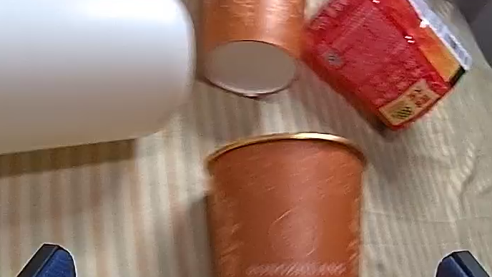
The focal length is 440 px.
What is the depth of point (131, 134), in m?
0.185
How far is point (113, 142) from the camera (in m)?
0.207
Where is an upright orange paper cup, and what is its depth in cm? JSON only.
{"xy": [285, 248], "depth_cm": 15.7}
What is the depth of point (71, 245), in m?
0.173
